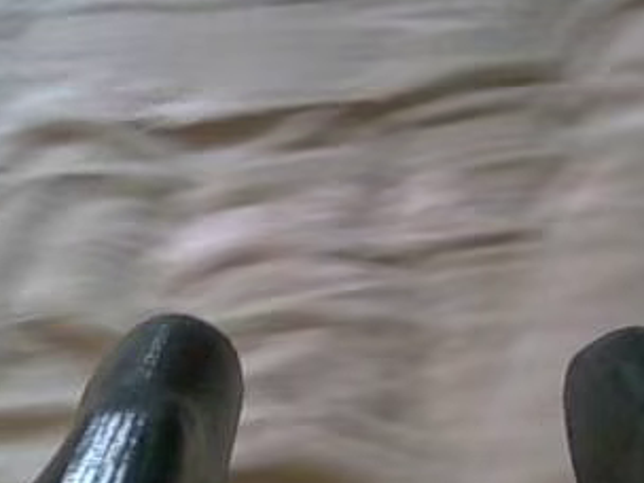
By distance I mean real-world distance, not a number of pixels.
The estimated distance from the point at [306, 392] to the point at [244, 172] is 7.8 in.
Relative to the camera, the point at [479, 77] sits at a depth of 24.6 in.
The point at [85, 475] has a depth from the camera of 2.6 in.
In this photo, of the point at [306, 392] and the point at [155, 401], the one closer to the camera is the point at [155, 401].
Seen from the camera, the point at [337, 320] lies at a depth of 17.9 in.
The depth of the point at [244, 172] is 22.3 in.
